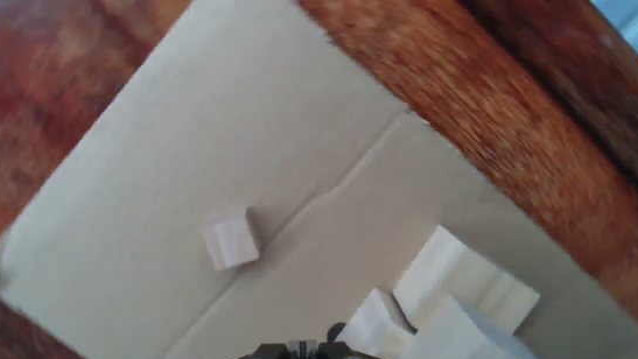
Is the list [the block at 447,269, the plain pale wooden cube at 230,237] already sorted by image x from smallest to largest, with x growing rightward?
[a] yes
[b] no
b
Turn the picture a quarter turn counterclockwise: would the block at 447,269 be above or below the plain pale wooden cube at 230,237?
[a] above
[b] below
a
